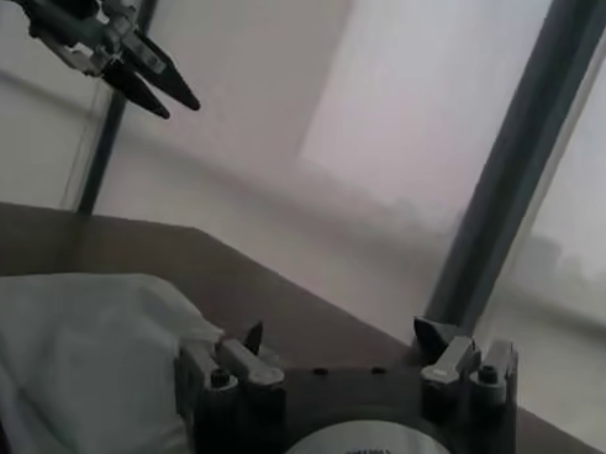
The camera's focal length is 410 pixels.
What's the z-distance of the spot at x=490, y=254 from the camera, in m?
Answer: 0.799 meters
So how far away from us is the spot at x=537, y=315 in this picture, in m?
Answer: 0.759 meters
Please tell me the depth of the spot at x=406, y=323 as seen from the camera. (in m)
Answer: 0.865 meters
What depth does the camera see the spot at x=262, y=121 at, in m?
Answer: 1.092 meters
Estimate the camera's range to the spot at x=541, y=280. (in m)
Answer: 0.763 meters
